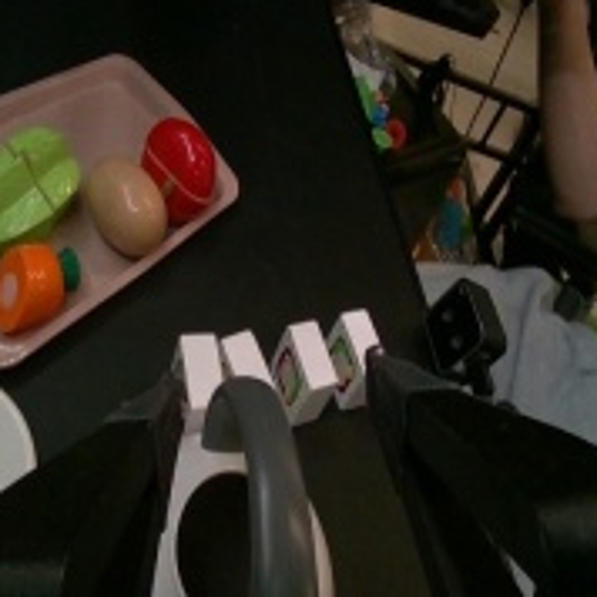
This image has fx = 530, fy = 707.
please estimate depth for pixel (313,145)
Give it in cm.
44.2 centimeters.
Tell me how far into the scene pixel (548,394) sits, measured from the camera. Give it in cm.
51.0 centimeters.
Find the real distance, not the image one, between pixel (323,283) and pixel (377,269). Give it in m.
0.050 meters.
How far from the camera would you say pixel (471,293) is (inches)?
13.8 inches.
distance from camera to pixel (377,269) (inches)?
15.8 inches.
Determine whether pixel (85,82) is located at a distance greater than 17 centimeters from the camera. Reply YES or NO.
YES.
